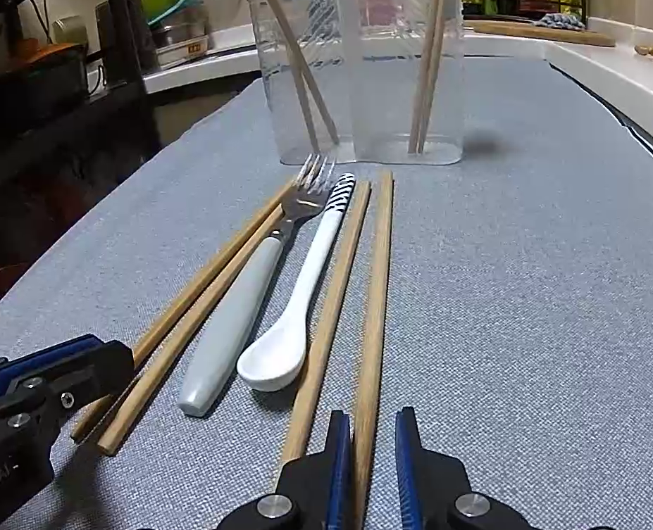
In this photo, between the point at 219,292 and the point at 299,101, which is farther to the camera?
the point at 299,101

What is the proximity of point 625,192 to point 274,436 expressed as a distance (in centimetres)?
25.3

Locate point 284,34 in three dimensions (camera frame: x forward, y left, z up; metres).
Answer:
(0.273, 0.033, 0.162)

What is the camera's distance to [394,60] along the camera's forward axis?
0.265m

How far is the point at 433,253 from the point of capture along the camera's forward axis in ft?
0.652

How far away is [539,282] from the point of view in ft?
0.559

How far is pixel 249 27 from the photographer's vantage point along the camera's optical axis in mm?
1240

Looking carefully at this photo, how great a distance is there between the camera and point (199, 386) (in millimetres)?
142

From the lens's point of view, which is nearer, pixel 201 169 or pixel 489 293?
pixel 489 293

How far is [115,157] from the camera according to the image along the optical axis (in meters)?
0.903

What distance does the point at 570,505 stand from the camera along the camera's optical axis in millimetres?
90

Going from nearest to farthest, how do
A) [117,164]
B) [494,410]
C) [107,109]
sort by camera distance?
[494,410] → [107,109] → [117,164]

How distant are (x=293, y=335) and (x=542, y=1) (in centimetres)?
115.2

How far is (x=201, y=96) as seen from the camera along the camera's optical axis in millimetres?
832

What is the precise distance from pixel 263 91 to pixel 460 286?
0.550 metres

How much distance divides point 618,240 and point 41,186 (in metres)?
0.856

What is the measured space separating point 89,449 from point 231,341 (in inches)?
2.75

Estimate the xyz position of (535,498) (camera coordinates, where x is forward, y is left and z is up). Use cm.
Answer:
(9.5, -5.6, -6.3)

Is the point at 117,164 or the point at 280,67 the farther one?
the point at 117,164

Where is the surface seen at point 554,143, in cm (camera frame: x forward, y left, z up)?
(30.4, -17.8, 10.3)

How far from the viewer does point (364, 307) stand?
0.175 metres

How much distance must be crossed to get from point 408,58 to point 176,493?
27.4 cm

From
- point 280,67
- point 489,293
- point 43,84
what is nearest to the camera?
point 489,293
